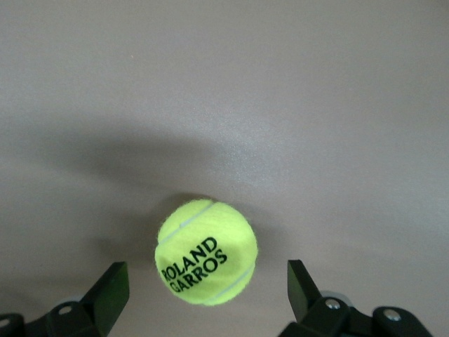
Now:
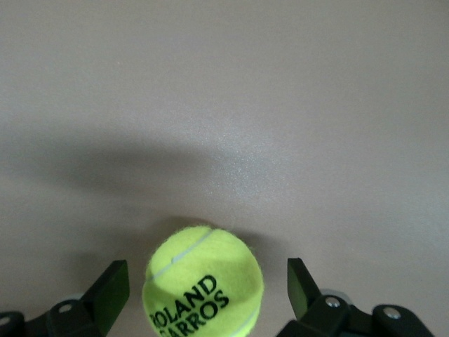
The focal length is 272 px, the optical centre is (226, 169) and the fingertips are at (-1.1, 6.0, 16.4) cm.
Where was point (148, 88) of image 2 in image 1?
[158, 79]
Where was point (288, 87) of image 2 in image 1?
[284, 78]
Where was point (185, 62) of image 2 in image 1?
[191, 55]
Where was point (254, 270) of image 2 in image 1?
[249, 236]
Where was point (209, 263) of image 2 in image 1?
[211, 228]
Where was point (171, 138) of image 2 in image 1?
[179, 124]
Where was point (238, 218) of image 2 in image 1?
[238, 195]
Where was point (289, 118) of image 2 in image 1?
[284, 106]
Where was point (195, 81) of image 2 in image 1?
[200, 73]
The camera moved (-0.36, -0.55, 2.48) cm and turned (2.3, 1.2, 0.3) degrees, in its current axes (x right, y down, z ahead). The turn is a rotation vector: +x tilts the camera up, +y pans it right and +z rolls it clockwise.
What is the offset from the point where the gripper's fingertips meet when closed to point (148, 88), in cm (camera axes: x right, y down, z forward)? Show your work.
Same point in image 1: (158, 79)
Lens distortion: small
With the camera's turn undone = (158, 79) rotated by (-2.3, -1.2, -0.3) degrees = (152, 91)
Shift in x = 152 - 148 = 4 px, too small to triangulate
Estimated depth ≈ 18.1 cm
Right of the camera = (x - centre x) * depth / focal length = (148 - 226) * 18.1 / 272 = -5.2 cm
Down from the camera = (y - centre y) * depth / focal length = (88 - 169) * 18.1 / 272 = -5.4 cm
Offset = (right, down, depth) - fingertips = (-5.2, -5.4, 18.1) - (-1.1, 6.0, 16.4) = (-4.1, -11.4, 1.7) cm
Between the fingers? no
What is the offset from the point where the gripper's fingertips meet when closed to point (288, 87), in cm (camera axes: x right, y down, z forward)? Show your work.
Same point in image 1: (284, 78)
Lens distortion: small
With the camera's turn undone = (284, 78) rotated by (-2.3, -1.2, -0.3) degrees = (277, 90)
Shift in x = 277 - 288 = -11 px
Pixels from centre = 277 - 226 = 51 px
Depth = (focal length * move right - pixels from centre * move ahead) / shift = (272 * (-0.36) - 51 * 2.48) / (-11) = (-97.92 - 126.48) / (-11) = -224.4 / (-11) = 20.4 cm
Right of the camera = (x - centre x) * depth / focal length = (288 - 226) * 20.4 / 272 = 4.6 cm
Down from the camera = (y - centre y) * depth / focal length = (87 - 169) * 20.4 / 272 = -6.1 cm
Offset = (right, down, depth) - fingertips = (4.6, -6.1, 20.4) - (-1.1, 6.0, 16.4) = (5.7, -12.1, 4.0) cm
Between the fingers? no
